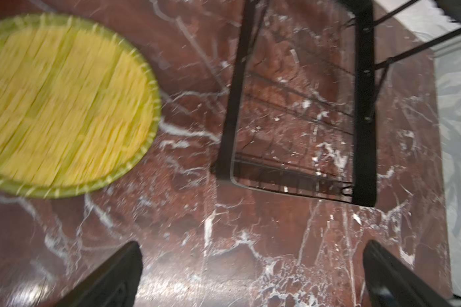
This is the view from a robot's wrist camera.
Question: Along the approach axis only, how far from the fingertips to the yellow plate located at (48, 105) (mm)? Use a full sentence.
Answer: Only counting the approach direction, the yellow plate located at (48, 105) is forward of the fingertip plane by 158 millimetres.

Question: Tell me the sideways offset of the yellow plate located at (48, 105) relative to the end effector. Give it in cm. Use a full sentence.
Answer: Taken left-right from the claw, the yellow plate located at (48, 105) is located 21.5 centimetres left.

